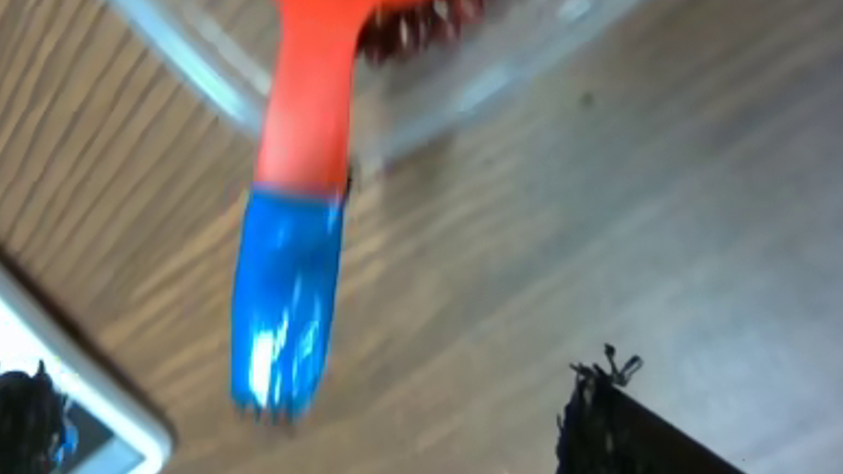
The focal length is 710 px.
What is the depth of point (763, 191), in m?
0.196
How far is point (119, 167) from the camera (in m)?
0.273
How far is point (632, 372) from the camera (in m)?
0.228
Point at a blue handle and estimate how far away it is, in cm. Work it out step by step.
Pixel: (291, 234)
Edges: (268, 411), (298, 197)
Size in the image = √((298 − 268)² + (411 − 197)²) = 216 px
Physical size ≈ 4.8 cm
Distance from the camera = focal length × physical size ÷ size in the image = 710 × 4.8 ÷ 216 = 15.8 cm
